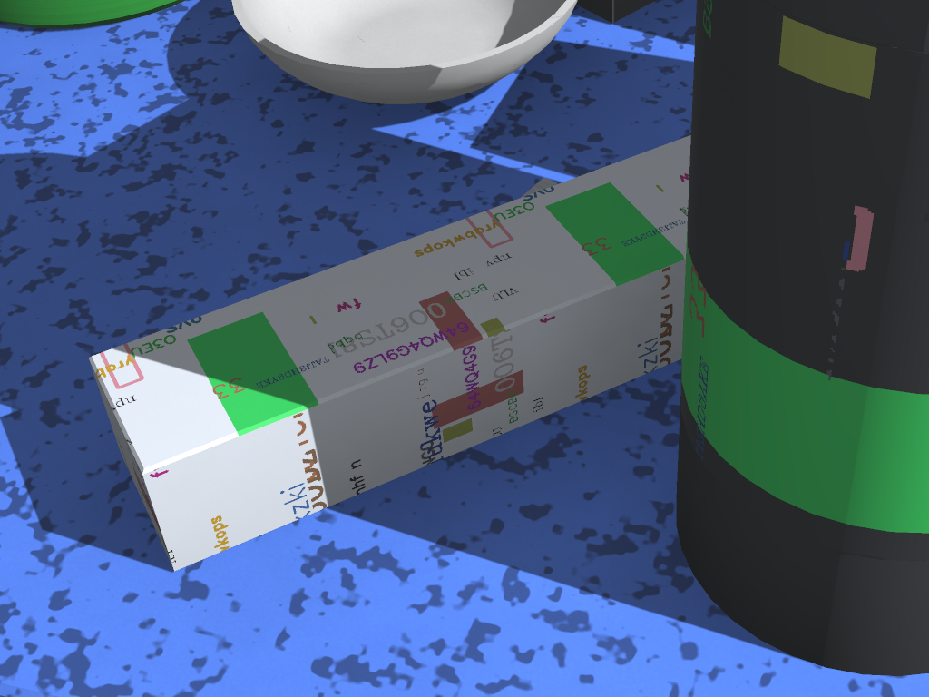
> What's the distance to the spot at x=803, y=73 from the camera position? Reply in plain English.
Measured from the camera, the spot at x=803, y=73 is 0.229 m away.
> Not the pixel distance, the real one: how far is the spot at x=911, y=55 from the box at x=401, y=355? Reply in plain English.
As the crow flies, the spot at x=911, y=55 to the box at x=401, y=355 is 0.162 m.
> How far do you reckon the spot at x=544, y=400 is from the spot at x=803, y=73? Reply in plain English.
A string stretched from the spot at x=544, y=400 to the spot at x=803, y=73 would measure 0.161 m.
> what is distance between the spot at x=729, y=195 and the spot at x=453, y=217
Reply in plain English.
The distance separating the spot at x=729, y=195 and the spot at x=453, y=217 is roughly 0.192 m.
> Need the camera-distance difference: the box at x=401, y=355 minus the spot at x=872, y=492. Reply in plain English.
The range offset of the box at x=401, y=355 beyond the spot at x=872, y=492 is 0.070 m.
> How far do you reckon the spot at x=872, y=492 is from the spot at x=542, y=332? Reply in plain English.
The spot at x=872, y=492 and the spot at x=542, y=332 sit about 0.105 m from each other.
